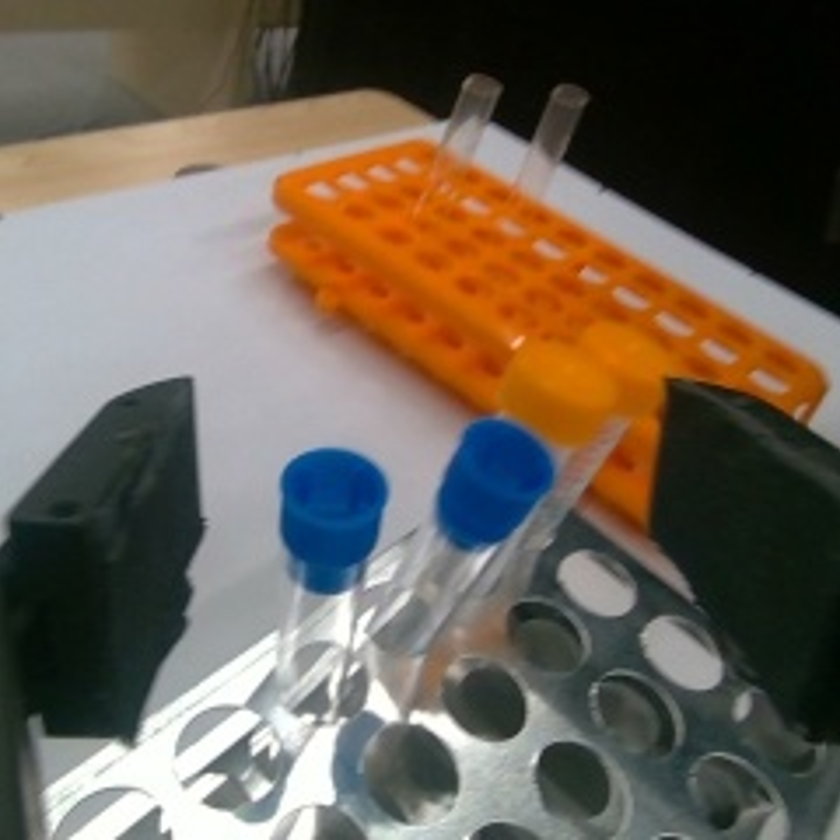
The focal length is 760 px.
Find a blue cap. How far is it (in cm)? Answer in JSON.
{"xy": [330, 484], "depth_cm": 11.5}
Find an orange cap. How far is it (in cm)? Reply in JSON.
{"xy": [558, 393], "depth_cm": 13.9}
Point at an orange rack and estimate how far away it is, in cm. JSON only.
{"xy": [460, 271], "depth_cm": 32.7}
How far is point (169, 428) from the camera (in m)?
0.088
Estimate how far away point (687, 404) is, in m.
0.097
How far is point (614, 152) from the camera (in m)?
1.158
